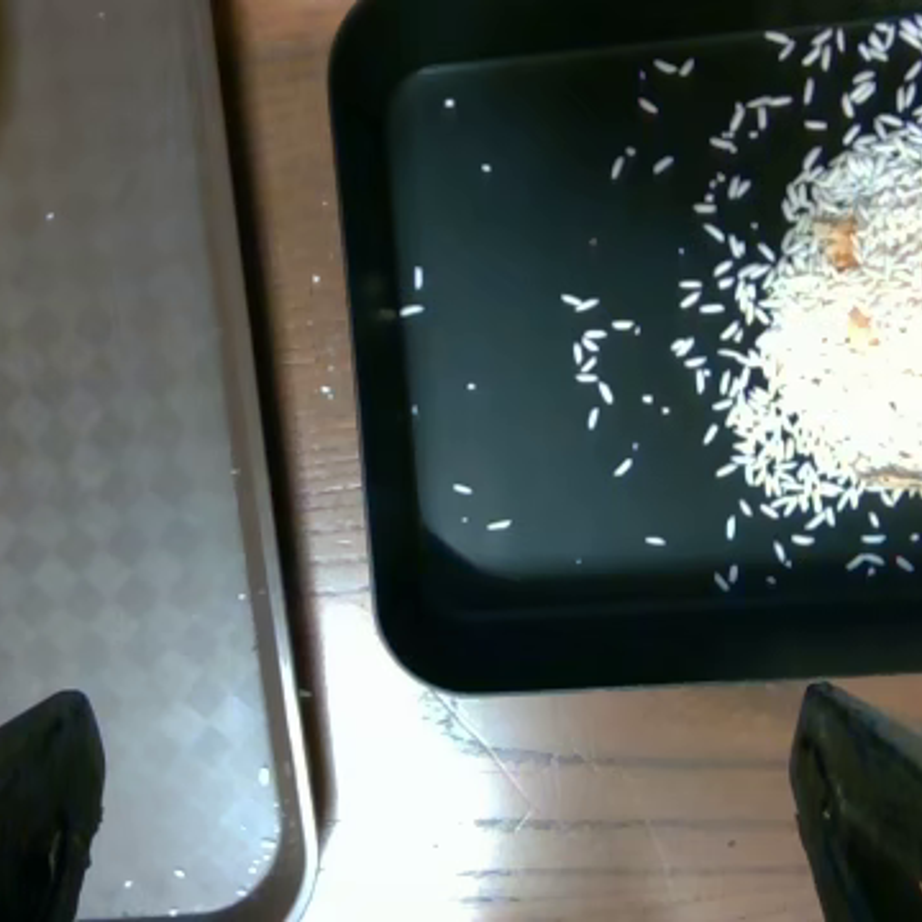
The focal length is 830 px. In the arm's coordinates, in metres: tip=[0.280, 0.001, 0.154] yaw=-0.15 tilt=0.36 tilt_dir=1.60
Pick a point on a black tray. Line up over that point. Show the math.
Black tray: pixel (549, 603)
Going straight down, the gripper lands at: (467, 529)
Offset right in the image ≈ 0.026 m
Offset up in the image ≈ -0.022 m
Image right, in the arm's axes = (cos(yaw), sin(yaw)) = (cos(-0.15), sin(-0.15)) = (0.989, -0.149)
Image up, in the arm's axes = (-sin(yaw), cos(yaw)) = (0.149, 0.989)
Move = offset right × image right + offset up × image up = 0.026 × (0.989, -0.149) + (-0.022) × (0.149, 0.989) = (0.022, -0.026) m
Target = tip + move = (0.280, 0.001) + (0.022, -0.026) = (0.302, -0.025) m
Length of the move = √(0.022² + (-0.026)²) = 0.034 m
Lined up to begin with (within 0.02 m)? 0.034 ≥ 0.02, so no
